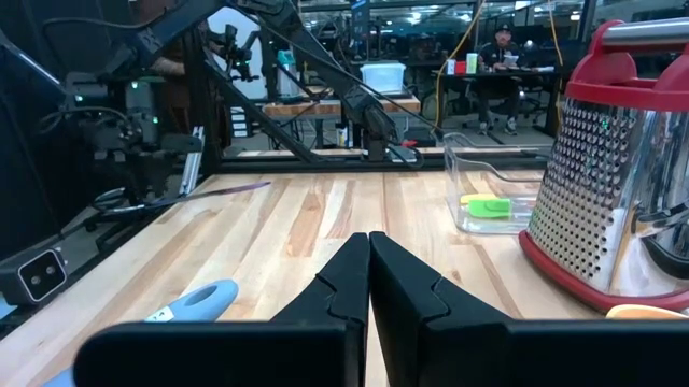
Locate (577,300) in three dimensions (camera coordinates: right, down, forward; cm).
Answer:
(23.4, 10.7, 34.8)

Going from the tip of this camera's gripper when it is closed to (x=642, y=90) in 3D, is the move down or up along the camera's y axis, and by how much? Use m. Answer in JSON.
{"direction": "up", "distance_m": 0.101}

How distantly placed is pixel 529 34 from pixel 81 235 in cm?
426.6

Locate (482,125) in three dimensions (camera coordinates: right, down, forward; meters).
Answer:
(1.473, -0.736, 3.714)

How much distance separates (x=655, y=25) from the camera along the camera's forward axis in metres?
0.30

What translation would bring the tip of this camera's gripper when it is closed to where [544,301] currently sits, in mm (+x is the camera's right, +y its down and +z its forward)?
(191, 90, 241)

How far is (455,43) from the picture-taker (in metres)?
3.71

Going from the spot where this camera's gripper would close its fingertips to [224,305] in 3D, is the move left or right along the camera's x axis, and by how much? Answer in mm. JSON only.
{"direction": "left", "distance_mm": 55}

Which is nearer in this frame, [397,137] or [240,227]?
[240,227]

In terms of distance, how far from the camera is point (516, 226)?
491 mm

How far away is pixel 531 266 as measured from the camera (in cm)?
40.5

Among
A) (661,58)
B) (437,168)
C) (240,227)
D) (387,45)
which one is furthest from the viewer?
(387,45)

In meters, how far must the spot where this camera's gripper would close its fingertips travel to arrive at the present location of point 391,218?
0.43

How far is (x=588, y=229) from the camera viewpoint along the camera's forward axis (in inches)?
12.91

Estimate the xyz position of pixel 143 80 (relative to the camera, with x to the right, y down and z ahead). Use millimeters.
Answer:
(-336, -192, 581)

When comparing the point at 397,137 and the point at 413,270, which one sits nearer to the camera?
the point at 413,270

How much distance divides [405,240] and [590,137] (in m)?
0.24

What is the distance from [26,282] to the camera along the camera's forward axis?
353 mm

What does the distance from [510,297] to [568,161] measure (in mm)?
149

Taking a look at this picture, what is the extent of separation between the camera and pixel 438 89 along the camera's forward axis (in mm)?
3549

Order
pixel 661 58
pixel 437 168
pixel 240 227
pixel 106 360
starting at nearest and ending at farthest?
1. pixel 106 360
2. pixel 661 58
3. pixel 240 227
4. pixel 437 168

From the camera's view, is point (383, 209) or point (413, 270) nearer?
point (413, 270)

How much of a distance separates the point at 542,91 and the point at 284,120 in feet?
10.10

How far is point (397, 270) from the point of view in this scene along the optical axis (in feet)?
0.25

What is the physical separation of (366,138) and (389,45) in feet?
11.17

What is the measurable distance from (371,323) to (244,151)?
670 mm

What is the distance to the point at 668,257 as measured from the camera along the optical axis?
309 millimetres
